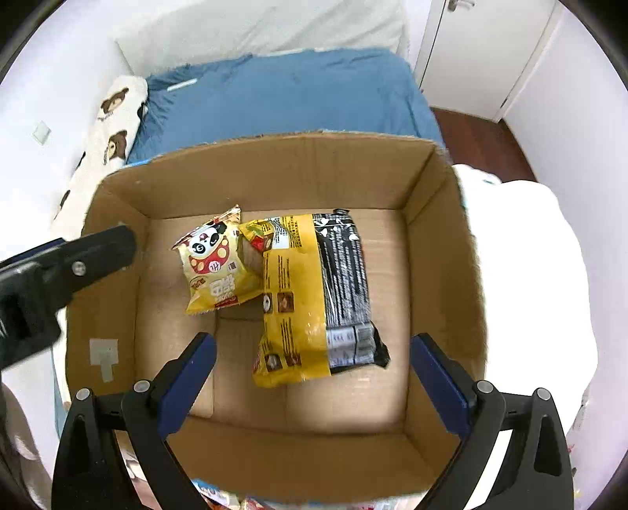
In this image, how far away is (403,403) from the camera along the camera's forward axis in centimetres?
17.7

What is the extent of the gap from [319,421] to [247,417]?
0.214 ft

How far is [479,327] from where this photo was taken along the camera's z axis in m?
0.11

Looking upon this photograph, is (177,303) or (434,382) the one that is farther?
(177,303)

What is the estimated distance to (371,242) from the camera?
219mm

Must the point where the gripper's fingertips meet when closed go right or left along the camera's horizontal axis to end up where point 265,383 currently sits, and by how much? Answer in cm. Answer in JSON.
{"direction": "left", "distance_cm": 4.1}

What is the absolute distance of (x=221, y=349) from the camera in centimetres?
20.0

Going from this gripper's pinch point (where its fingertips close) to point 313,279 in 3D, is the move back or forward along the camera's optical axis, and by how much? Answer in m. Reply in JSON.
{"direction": "forward", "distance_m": 0.045}

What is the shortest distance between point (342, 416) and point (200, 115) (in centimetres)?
85.4

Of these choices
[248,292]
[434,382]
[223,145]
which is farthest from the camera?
[248,292]

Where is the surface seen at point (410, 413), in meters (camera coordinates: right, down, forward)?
(0.084, 0.129, 0.169)

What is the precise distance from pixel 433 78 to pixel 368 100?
0.81 metres

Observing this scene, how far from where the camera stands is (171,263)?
22.5cm

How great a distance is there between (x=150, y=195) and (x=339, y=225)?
18.3cm

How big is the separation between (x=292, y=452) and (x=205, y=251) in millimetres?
186

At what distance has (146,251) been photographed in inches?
8.79

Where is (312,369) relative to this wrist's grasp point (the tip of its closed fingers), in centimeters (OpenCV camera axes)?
(-0.3, 4.2, 4.2)

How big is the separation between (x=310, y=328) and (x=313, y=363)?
28 millimetres

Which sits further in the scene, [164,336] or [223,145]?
[164,336]

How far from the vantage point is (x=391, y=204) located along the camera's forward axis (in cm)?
21.0

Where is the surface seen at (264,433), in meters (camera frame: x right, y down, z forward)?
(-0.045, 0.148, 0.172)

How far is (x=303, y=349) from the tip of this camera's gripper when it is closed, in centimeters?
4.8

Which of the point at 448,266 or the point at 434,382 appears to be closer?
the point at 434,382

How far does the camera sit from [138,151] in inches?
24.06

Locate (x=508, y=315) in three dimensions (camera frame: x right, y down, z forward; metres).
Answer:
(0.202, 0.050, 0.186)

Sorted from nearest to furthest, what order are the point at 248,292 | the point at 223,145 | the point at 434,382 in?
the point at 434,382, the point at 223,145, the point at 248,292

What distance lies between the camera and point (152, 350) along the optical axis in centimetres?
20.0
